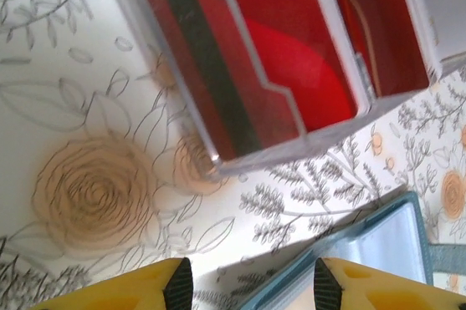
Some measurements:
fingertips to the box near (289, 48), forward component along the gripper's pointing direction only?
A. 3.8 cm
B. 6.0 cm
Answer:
A.
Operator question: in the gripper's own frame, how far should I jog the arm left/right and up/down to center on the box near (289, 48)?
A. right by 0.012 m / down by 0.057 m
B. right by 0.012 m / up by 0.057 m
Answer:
B.
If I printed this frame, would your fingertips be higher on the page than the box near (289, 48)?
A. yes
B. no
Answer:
B.
